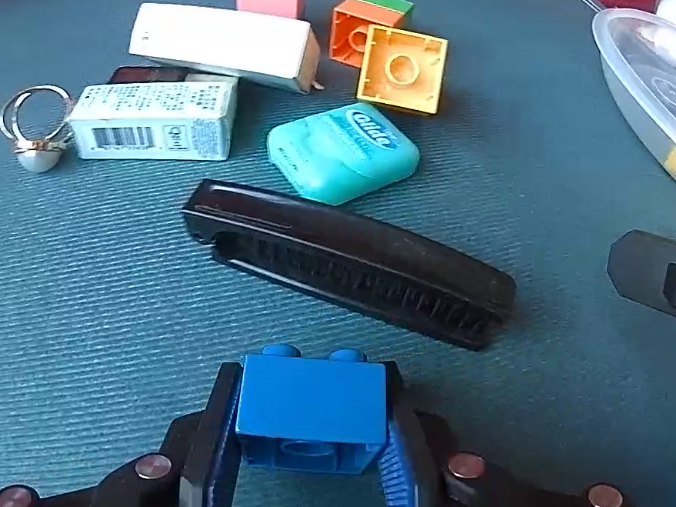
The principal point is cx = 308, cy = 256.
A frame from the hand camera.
Express the location of the black comb relative to the camera as a 3D vector in m, with the axes being x forward, y right, z down. Answer: [0.130, 0.022, 0.004]
